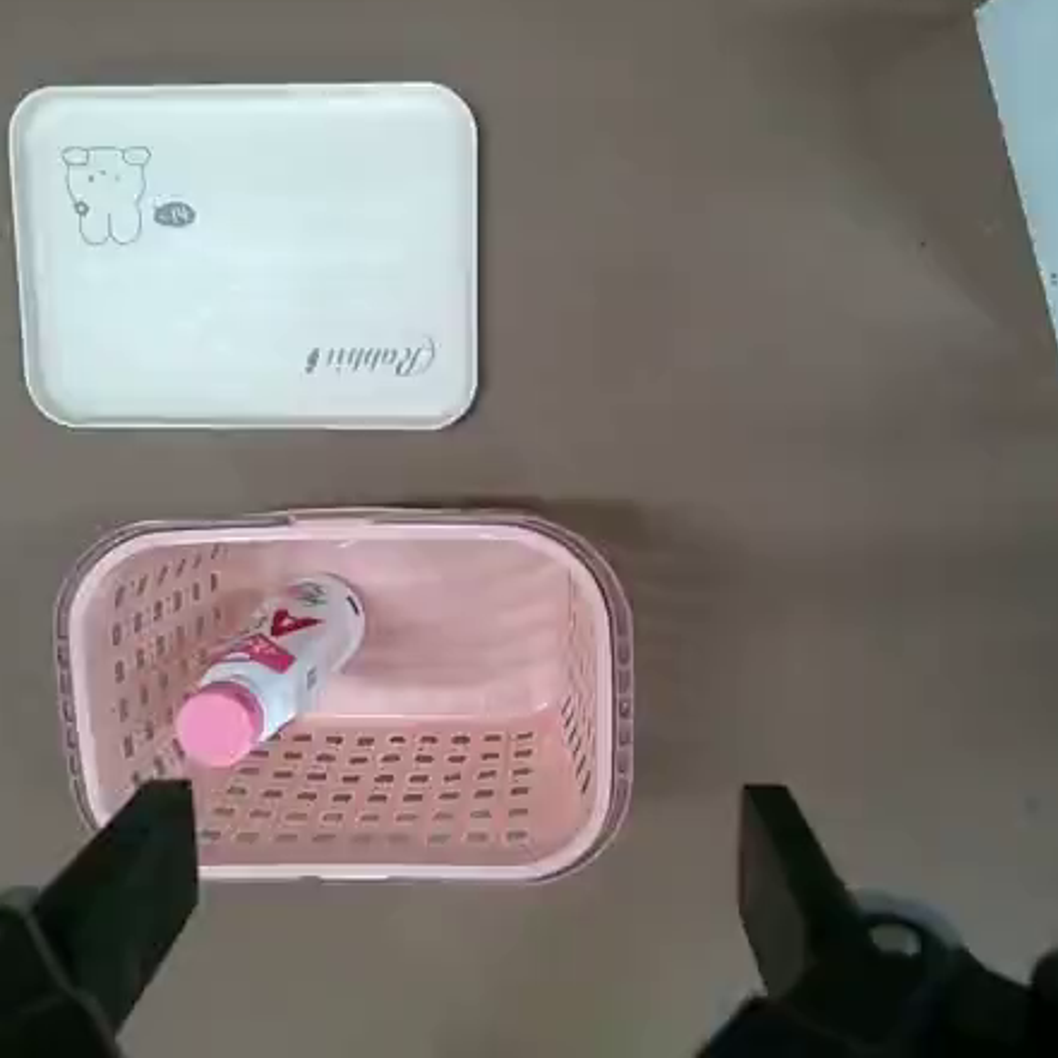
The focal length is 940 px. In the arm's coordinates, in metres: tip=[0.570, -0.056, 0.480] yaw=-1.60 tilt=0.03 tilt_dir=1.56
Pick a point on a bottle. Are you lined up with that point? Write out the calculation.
Bottle: at (265, 675)
Going straight down, the gripper lands at: (543, 479)
Gap right in the image ≈ -0.142 m
Gap up in the image ≈ -0.084 m
Image right, in the arm's axes = (cos(yaw), sin(yaw)) = (cos(-1.60), sin(-1.60)) = (-0.029, -1.000)
Image up, in the arm's axes = (-sin(yaw), cos(yaw)) = (1.000, -0.029)
Move = gap right * image right + gap up * image up = -0.142 * (-0.029, -1.000) + (-0.084) * (1.000, -0.029) = (-0.080, 0.144) m
Target = tip + move = (0.570, -0.056) + (-0.080, 0.144) = (0.490, 0.088) m
Distance to move = sqrt((-0.080)^2 + 0.144^2) = 0.165 m
Lined up (within 0.02 m)? 0.165 >= 0.02, so no
